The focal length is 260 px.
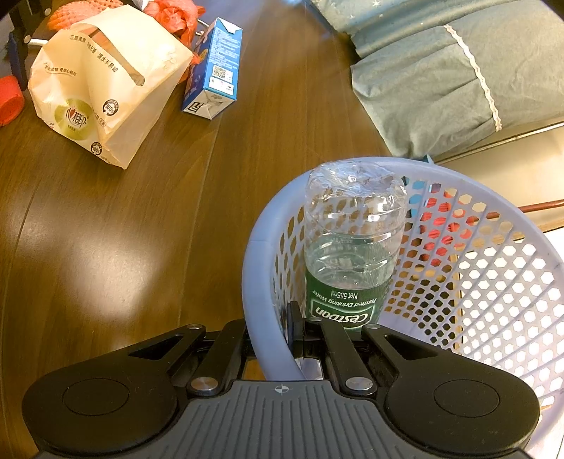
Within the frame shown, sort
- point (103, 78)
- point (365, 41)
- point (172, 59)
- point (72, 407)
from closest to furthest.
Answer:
point (72, 407) → point (103, 78) → point (172, 59) → point (365, 41)

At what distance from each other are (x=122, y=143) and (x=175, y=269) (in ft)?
0.371

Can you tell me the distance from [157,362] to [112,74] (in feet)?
0.577

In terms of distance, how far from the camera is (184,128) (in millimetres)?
254

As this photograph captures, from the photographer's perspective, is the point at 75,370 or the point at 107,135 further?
the point at 107,135

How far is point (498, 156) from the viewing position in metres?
0.702

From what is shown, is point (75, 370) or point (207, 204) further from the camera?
point (207, 204)

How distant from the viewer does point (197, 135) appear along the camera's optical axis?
26.5 centimetres

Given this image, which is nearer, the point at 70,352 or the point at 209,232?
the point at 70,352

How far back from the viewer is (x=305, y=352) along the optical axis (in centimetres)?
9.3

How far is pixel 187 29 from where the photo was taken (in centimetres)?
20.8

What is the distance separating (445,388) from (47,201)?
24.2cm

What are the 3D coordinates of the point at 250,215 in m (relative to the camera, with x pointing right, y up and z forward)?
(-0.029, 0.033, 0.299)

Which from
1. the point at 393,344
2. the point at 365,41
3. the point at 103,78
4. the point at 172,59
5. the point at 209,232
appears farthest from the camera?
the point at 365,41

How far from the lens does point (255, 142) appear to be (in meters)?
0.331

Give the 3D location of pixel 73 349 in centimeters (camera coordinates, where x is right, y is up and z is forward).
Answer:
(-14.4, -7.3, 14.4)

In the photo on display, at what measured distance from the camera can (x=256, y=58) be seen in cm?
37.9

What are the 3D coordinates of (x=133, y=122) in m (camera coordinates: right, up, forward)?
(-0.098, 0.085, 0.155)

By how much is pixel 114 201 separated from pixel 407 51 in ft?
2.825

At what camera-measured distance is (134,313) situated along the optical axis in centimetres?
18.7

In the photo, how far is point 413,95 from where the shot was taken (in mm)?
647

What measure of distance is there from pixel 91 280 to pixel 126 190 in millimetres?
79

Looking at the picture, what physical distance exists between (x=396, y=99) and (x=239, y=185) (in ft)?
2.176
